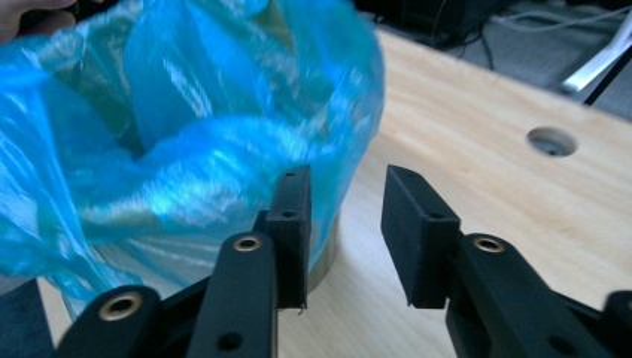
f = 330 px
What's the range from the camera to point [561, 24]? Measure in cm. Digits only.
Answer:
160
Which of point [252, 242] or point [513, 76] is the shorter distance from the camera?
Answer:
point [252, 242]
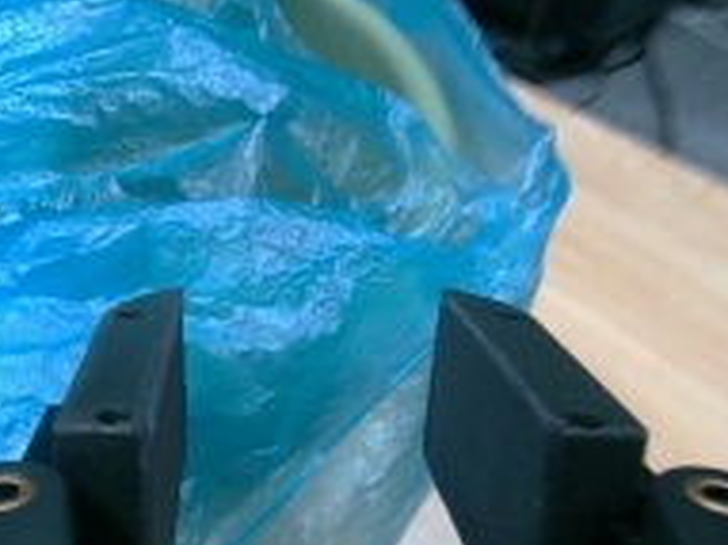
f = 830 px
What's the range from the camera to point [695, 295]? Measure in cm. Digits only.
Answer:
44
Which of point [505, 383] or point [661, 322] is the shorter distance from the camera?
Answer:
point [505, 383]
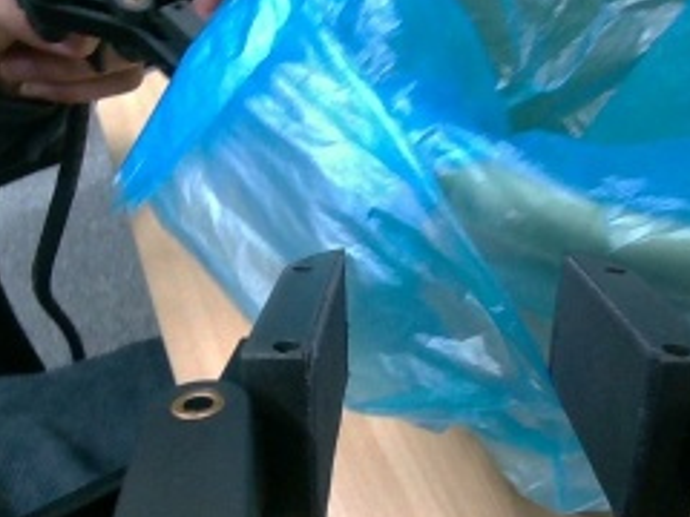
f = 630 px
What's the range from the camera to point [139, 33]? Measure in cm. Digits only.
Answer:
20
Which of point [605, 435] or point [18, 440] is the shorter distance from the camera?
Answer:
point [605, 435]
